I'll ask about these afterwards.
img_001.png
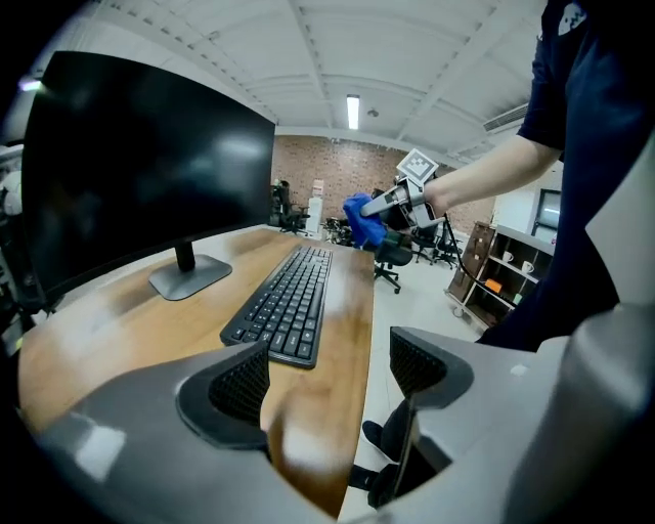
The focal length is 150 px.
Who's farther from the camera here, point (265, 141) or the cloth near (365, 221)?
point (265, 141)
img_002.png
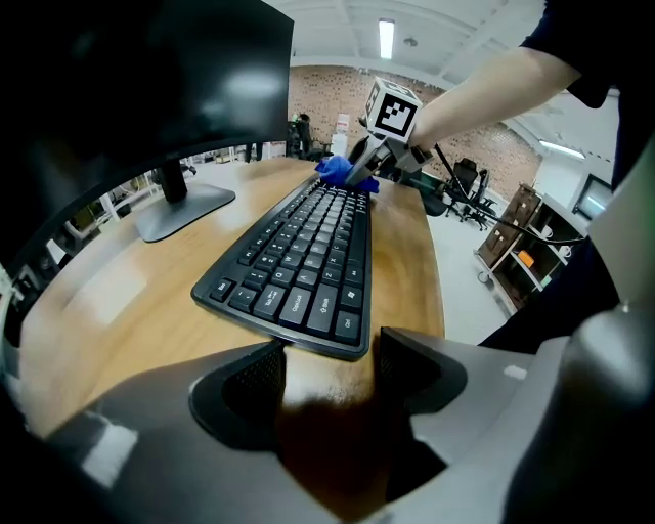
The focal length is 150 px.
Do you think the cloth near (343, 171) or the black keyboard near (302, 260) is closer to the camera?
the black keyboard
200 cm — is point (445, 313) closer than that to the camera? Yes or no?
yes
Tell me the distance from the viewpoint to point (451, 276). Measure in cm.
128.4 cm
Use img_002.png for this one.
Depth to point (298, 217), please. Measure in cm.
18.9 cm
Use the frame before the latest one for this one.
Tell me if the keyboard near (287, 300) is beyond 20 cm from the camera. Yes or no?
yes
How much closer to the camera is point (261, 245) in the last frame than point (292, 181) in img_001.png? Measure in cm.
367.1 cm
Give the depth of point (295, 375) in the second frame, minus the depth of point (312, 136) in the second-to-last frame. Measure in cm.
-332.2 cm
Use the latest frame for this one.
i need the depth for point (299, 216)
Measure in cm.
19.1 cm
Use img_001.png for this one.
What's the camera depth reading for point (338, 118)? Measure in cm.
283.8 cm
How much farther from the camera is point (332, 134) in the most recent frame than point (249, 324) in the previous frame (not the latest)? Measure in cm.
281.5 cm
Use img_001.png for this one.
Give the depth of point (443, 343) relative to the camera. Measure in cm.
6.9 cm
